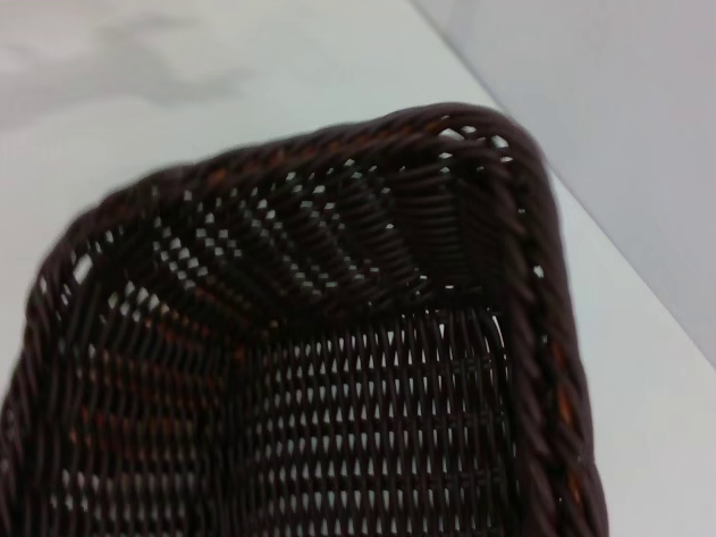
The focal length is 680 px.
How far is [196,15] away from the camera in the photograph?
0.543 m

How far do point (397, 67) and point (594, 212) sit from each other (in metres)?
0.196

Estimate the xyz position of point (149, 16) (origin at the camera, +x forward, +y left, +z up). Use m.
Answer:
(0.529, 0.158, 0.191)

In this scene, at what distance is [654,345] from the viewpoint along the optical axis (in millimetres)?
456

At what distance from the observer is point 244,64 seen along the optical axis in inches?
20.62

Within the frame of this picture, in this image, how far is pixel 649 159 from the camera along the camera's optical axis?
1.493 feet

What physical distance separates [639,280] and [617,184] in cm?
7.1

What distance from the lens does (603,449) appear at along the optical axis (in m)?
0.407

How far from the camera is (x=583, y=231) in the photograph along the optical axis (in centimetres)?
50.6

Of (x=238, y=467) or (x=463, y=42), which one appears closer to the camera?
(x=238, y=467)

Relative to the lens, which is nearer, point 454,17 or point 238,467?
point 238,467

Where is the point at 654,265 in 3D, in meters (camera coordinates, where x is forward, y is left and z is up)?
(0.478, -0.206, 0.002)

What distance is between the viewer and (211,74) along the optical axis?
0.509 m

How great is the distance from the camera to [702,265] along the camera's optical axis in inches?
17.65

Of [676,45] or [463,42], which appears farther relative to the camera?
[463,42]

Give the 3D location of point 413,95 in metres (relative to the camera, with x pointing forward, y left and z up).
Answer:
(0.539, -0.044, 0.135)

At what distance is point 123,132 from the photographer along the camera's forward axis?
1.504ft

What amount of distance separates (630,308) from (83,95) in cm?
39.7

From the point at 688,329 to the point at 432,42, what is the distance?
0.313 metres

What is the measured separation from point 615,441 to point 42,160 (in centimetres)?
38.8

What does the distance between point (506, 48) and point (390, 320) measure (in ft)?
0.878
